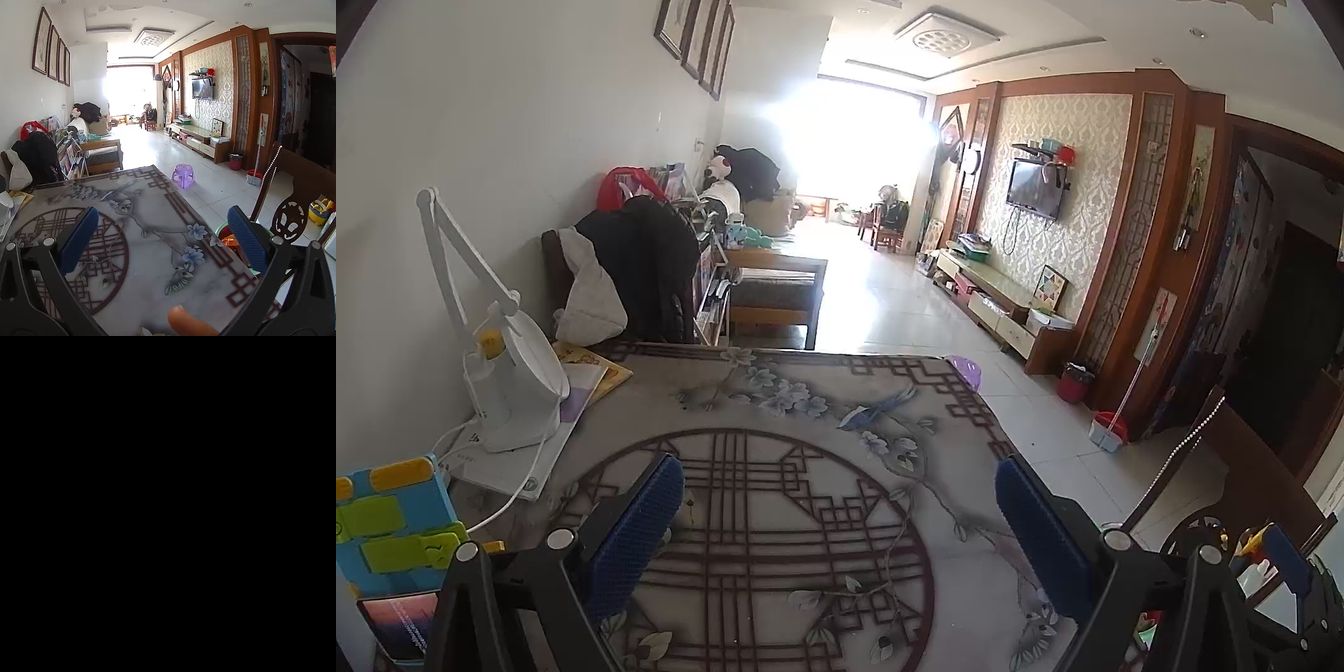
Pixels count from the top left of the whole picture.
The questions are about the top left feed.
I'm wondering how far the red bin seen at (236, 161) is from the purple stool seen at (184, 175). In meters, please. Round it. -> 1.0 metres
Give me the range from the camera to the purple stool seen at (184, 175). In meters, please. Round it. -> 2.0 metres
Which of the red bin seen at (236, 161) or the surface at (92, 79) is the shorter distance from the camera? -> the red bin seen at (236, 161)
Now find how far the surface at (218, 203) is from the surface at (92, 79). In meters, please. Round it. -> 3.5 metres
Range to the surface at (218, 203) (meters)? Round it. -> 1.7 metres
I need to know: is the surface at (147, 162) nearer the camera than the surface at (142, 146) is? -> yes
